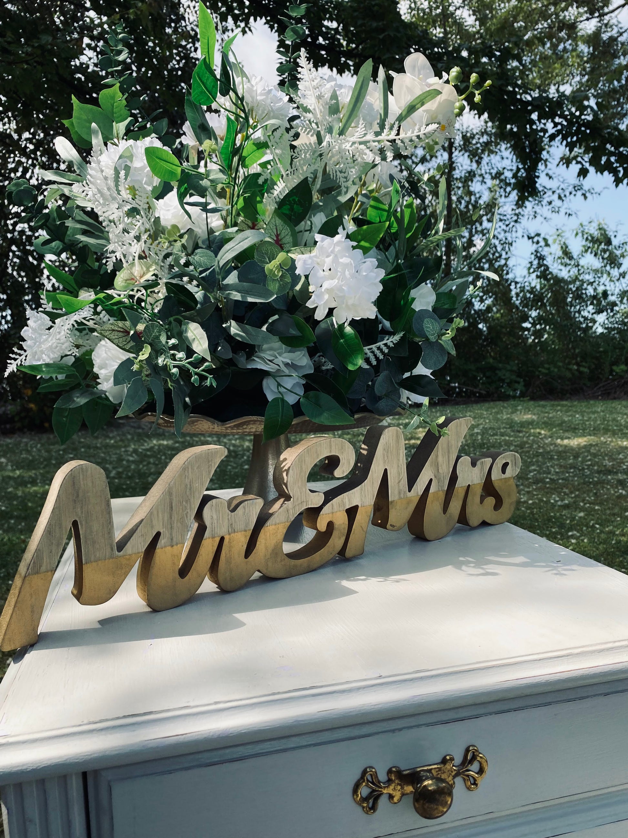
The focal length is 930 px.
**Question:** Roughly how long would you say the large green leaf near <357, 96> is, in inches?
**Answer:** 3.2

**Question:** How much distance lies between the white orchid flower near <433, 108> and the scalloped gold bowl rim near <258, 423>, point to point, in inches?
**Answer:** 14.7

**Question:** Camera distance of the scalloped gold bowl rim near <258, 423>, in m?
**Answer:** 0.936

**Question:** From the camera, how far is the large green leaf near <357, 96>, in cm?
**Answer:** 91.6

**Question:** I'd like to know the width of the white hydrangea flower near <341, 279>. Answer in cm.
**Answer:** 8.7

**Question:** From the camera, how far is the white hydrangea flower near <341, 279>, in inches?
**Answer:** 33.2

